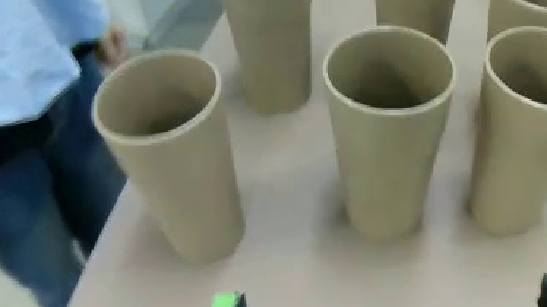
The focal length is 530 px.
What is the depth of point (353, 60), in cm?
37.0
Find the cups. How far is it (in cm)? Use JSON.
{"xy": [386, 133], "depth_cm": 32.1}
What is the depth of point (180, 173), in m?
0.329
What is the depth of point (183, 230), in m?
0.380
